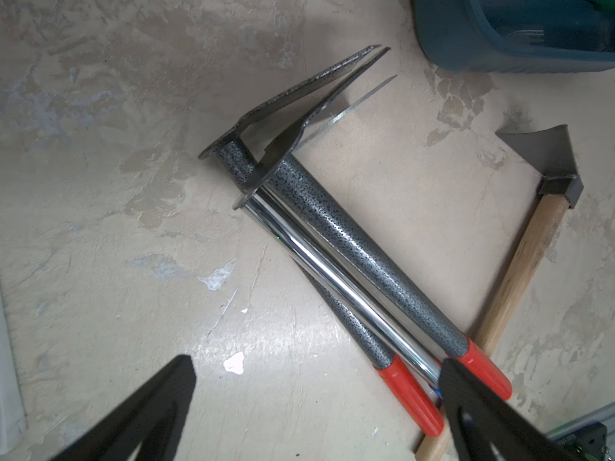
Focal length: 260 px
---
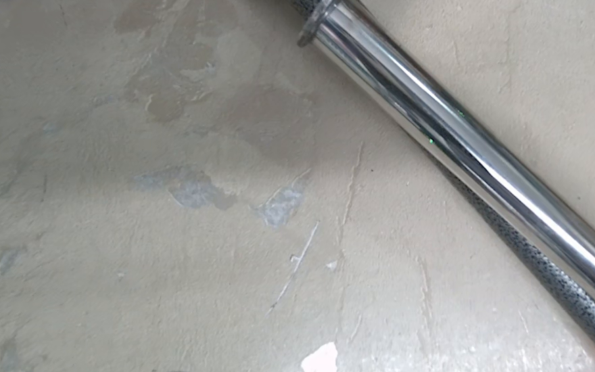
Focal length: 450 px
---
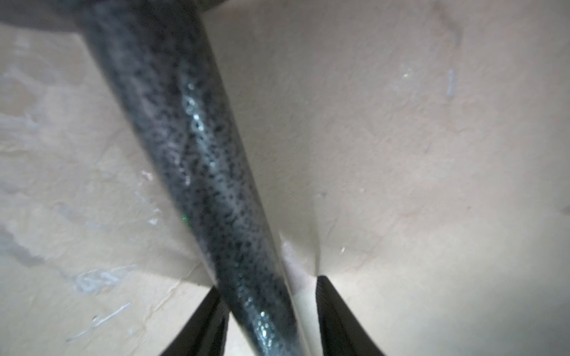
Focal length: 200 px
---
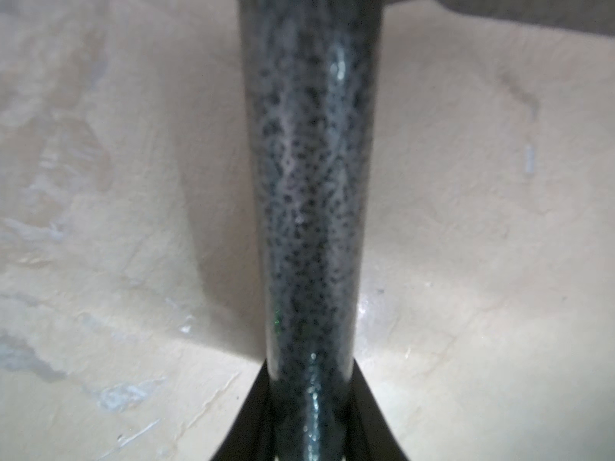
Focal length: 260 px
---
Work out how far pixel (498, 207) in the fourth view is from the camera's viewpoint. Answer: The camera sees pixel (498, 207) in the fourth view at a depth of 8.2 cm.
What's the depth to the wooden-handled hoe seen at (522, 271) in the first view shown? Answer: The wooden-handled hoe seen at (522, 271) in the first view shown appears at a camera distance of 27.9 cm.
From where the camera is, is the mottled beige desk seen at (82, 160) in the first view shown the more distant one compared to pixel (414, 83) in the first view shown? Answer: no
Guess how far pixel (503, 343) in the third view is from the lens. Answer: The camera sees pixel (503, 343) in the third view at a depth of 14.4 cm.
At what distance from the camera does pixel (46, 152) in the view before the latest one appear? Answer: Judging by eye, pixel (46, 152) in the view before the latest one is 6.3 cm from the camera.
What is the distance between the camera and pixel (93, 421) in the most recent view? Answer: Pixel (93, 421) in the most recent view appears at a camera distance of 10.3 cm.
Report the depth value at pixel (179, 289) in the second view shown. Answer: From where the picture was taken, pixel (179, 289) in the second view shown is about 21.2 cm away.
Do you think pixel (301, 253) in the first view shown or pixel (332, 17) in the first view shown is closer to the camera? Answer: Looking at pixel (301, 253) in the first view shown and pixel (332, 17) in the first view shown, the camera sits closer to pixel (301, 253) in the first view shown.
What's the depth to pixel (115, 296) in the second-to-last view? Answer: The scene depth at pixel (115, 296) in the second-to-last view is 8.8 cm.
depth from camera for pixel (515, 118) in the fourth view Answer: The camera sees pixel (515, 118) in the fourth view at a depth of 7.2 cm.
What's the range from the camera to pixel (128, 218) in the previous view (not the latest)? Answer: From the lens, pixel (128, 218) in the previous view (not the latest) is about 7.5 cm away.
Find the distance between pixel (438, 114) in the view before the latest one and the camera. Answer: Pixel (438, 114) in the view before the latest one is at a depth of 7.4 cm.
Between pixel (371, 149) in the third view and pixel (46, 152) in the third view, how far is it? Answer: The vector from pixel (46, 152) in the third view to pixel (371, 149) in the third view has a length of 11.0 cm.
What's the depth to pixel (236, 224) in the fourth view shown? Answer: The image puts pixel (236, 224) in the fourth view shown at a depth of 7.7 cm.
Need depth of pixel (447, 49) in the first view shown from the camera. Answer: Pixel (447, 49) in the first view shown lies at roughly 21.9 cm from the camera.
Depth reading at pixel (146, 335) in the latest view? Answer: The depth of pixel (146, 335) in the latest view is 9.0 cm.
